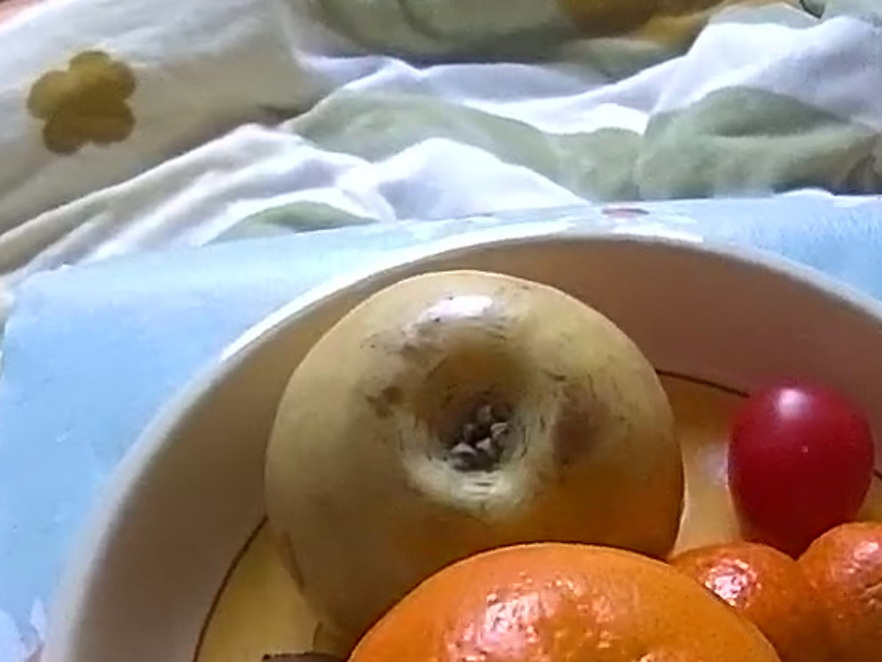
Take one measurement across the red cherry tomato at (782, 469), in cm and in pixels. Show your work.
True size ≈ 3.0 cm
Edges: (728, 469), (873, 469)
Size in the image = 873 - 728 = 145 px
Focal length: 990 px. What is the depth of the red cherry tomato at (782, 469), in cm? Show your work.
Depth = focal length * true size / size in the image = 990 * 3.0 / 145 = 20.5 cm
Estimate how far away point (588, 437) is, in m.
0.15
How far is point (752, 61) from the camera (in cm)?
48.5
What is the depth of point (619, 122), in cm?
53.9
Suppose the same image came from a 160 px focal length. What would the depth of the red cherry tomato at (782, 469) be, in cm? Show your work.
Depth = focal length * true size / size in the image = 160 * 3.0 / 145 = 3.3 cm
